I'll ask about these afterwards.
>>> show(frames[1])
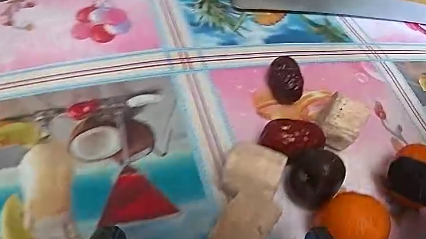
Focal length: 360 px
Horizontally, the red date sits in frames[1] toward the right.
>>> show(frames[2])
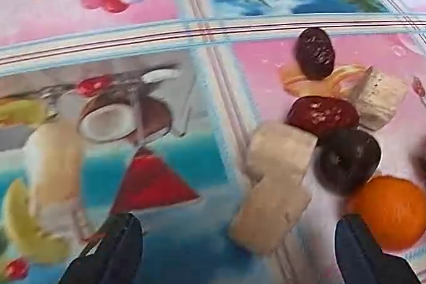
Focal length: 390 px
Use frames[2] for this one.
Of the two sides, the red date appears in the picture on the right.
